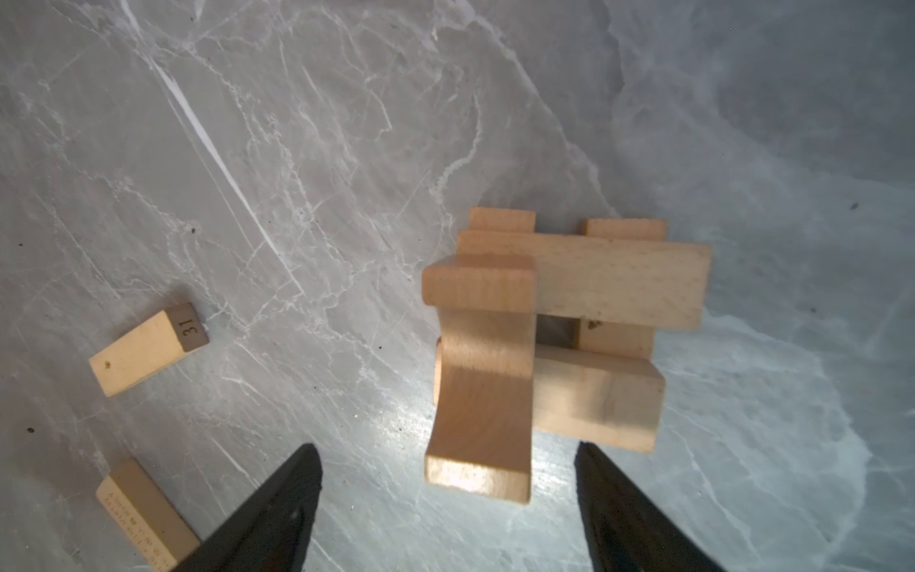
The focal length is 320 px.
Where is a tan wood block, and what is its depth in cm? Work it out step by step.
Position in the image: (169, 334)
Edges: (135, 327), (159, 369)
Apparent span = √((159 − 135)² + (369 − 327)²) = 48 px
Real span ≈ 2.5 cm
Depth = focal length × real span / apparent span = 320 × 2.5 / 48 = 16.7 cm
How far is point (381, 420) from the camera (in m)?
0.163
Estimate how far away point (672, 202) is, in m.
0.117
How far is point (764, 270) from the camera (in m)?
0.113
